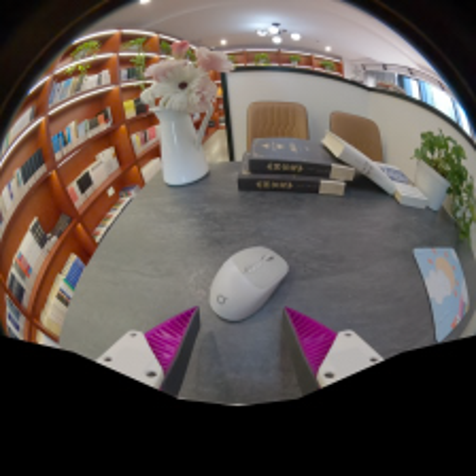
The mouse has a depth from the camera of 19.4 cm.
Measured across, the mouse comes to 6.2 cm.
